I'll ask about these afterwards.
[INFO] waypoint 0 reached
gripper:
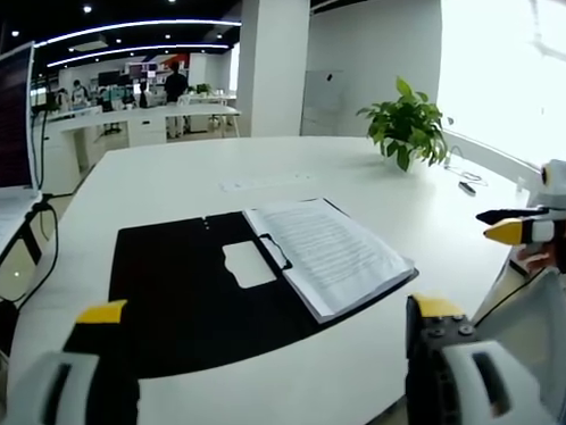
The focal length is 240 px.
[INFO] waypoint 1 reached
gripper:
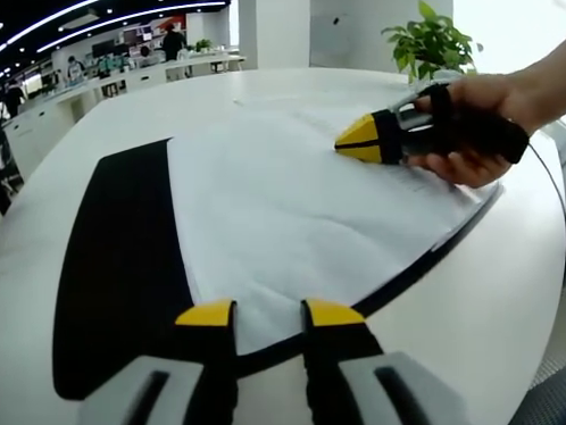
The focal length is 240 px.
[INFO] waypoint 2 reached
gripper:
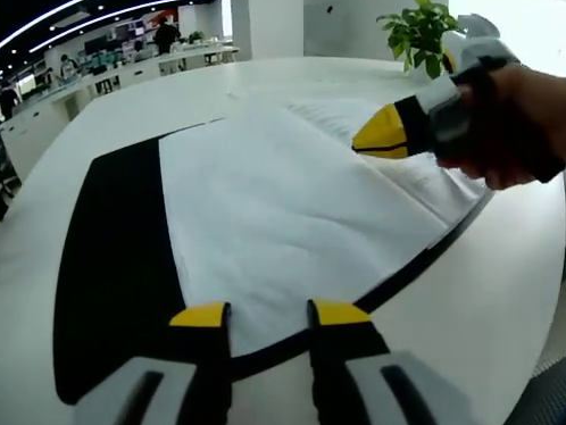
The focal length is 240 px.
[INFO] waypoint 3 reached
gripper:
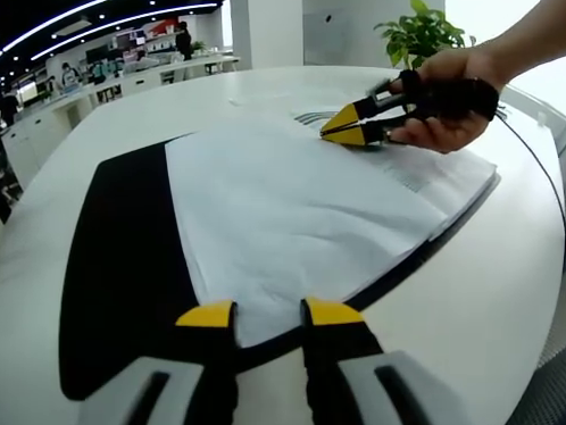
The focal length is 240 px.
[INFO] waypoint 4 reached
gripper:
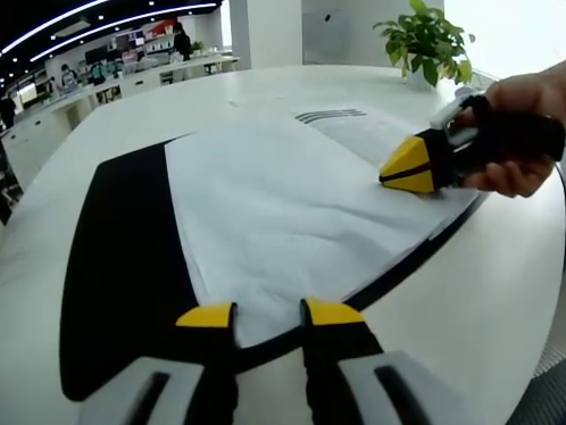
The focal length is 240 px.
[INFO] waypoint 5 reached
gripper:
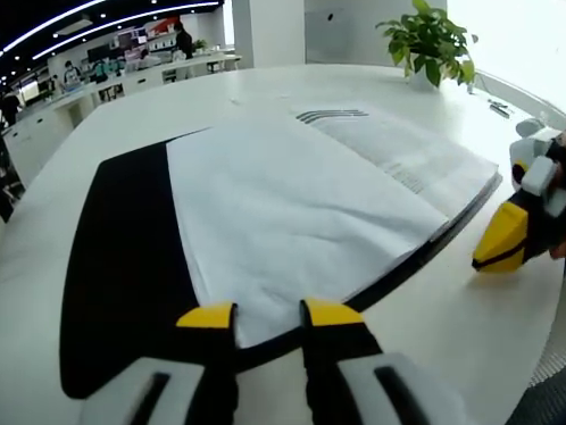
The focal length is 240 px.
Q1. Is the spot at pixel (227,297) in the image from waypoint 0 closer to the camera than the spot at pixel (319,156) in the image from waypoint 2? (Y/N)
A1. N.

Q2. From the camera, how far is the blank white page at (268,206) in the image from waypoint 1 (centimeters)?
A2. 18.9 cm.

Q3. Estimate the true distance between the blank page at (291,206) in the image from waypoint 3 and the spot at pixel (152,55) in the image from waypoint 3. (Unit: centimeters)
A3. 465.0 cm.

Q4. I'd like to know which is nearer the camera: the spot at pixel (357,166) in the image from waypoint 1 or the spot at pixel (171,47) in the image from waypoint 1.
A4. The spot at pixel (357,166) in the image from waypoint 1.

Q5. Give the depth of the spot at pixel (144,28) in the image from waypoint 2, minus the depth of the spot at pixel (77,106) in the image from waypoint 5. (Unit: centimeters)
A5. 125.3 cm.

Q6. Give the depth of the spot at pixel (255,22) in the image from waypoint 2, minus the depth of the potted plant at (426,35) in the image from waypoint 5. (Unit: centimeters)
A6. 150.9 cm.

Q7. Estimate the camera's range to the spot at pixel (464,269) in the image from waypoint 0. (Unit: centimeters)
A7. 38.3 cm.

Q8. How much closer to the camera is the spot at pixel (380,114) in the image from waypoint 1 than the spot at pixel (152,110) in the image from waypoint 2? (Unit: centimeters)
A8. 19.7 cm.

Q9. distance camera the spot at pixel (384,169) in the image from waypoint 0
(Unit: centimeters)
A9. 90.7 cm.

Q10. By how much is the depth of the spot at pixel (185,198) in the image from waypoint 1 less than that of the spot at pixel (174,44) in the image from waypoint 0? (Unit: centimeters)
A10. 478.6 cm.

